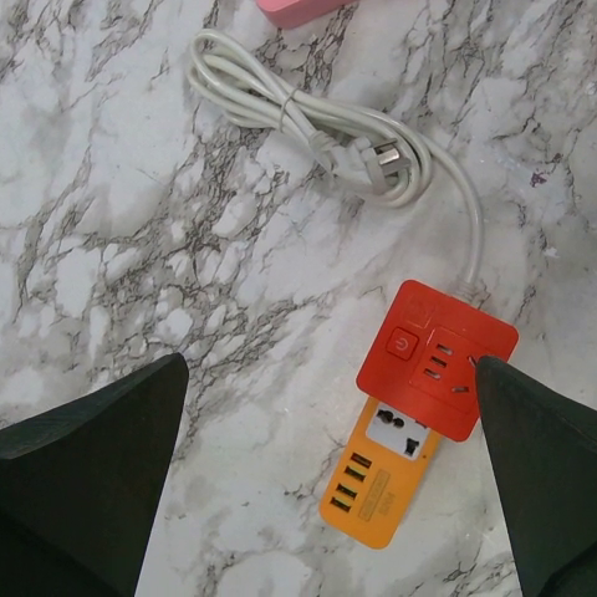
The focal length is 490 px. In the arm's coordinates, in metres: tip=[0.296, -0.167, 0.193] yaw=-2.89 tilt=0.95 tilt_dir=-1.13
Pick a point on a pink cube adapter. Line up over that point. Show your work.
Pink cube adapter: pixel (296, 18)
Where the gripper would land: (383, 352)
Gap right in the picture: about -0.072 m
Gap up in the picture: about 0.222 m
Picture right, in the arm's axes = (cos(yaw), sin(yaw)) = (cos(-2.89), sin(-2.89)) = (-0.969, -0.249)
Picture up, in the arm's axes = (-sin(yaw), cos(yaw)) = (0.249, -0.969)
Move = gap right * picture right + gap up * picture up = -0.072 * (-0.969, -0.249) + 0.222 * (0.249, -0.969) = (0.125, -0.197) m
New position = tip + move = (0.296, -0.167) + (0.125, -0.197) = (0.421, -0.364) m
Distance to move = sqrt(0.125^2 + (-0.197)^2) = 0.233 m
Lined up before the move (within 0.02 m)? 0.233 >= 0.02, so no
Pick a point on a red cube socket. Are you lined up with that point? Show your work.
Red cube socket: pixel (418, 367)
Where the gripper would land: (383, 352)
Gap right in the picture: about 0.016 m
Gap up in the picture: about -0.007 m
Picture right, in the arm's axes = (cos(yaw), sin(yaw)) = (cos(-2.89), sin(-2.89)) = (-0.969, -0.249)
Picture up, in the arm's axes = (-sin(yaw), cos(yaw)) = (0.249, -0.969)
Move = gap right * picture right + gap up * picture up = 0.016 * (-0.969, -0.249) + (-0.007) * (0.249, -0.969) = (-0.017, 0.003) m
New position = tip + move = (0.296, -0.167) + (-0.017, 0.003) = (0.279, -0.164) m
Distance to move = sqrt((-0.017)^2 + 0.003^2) = 0.017 m
Lined up (within 0.02 m)? 0.017 < 0.02, so yes
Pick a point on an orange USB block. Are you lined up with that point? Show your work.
Orange USB block: pixel (391, 448)
Where the gripper would land: (383, 352)
Gap right in the picture: about -0.008 m
Gap up in the picture: about -0.060 m
Picture right, in the arm's axes = (cos(yaw), sin(yaw)) = (cos(-2.89), sin(-2.89)) = (-0.969, -0.249)
Picture up, in the arm's axes = (-sin(yaw), cos(yaw)) = (0.249, -0.969)
Move = gap right * picture right + gap up * picture up = -0.008 * (-0.969, -0.249) + (-0.060) * (0.249, -0.969) = (-0.007, 0.060) m
New position = tip + move = (0.296, -0.167) + (-0.007, 0.060) = (0.289, -0.107) m
Distance to move = sqrt((-0.007)^2 + 0.060^2) = 0.060 m
Lined up (within 0.02 m)? 0.060 >= 0.02, so no
